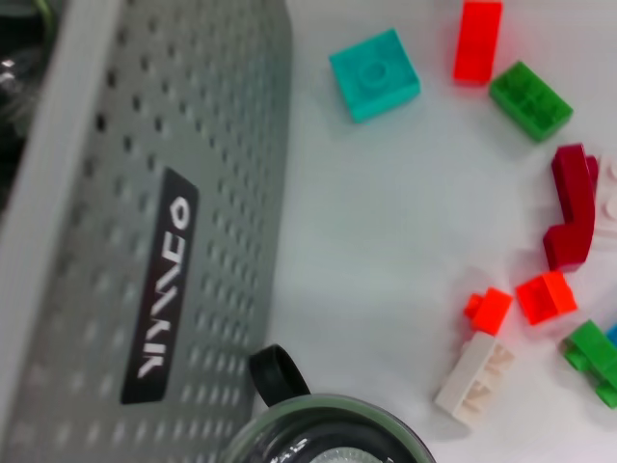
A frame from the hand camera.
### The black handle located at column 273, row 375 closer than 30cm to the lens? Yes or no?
Yes.

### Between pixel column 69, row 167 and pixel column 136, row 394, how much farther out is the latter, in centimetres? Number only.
3.9

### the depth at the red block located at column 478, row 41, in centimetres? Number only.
24.8

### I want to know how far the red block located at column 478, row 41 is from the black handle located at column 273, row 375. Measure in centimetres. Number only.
16.1

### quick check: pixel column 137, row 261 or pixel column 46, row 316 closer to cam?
pixel column 46, row 316

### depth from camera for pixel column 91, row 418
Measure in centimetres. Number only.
12.5

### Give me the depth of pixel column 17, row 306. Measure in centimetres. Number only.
9.6

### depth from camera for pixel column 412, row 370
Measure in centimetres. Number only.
22.8

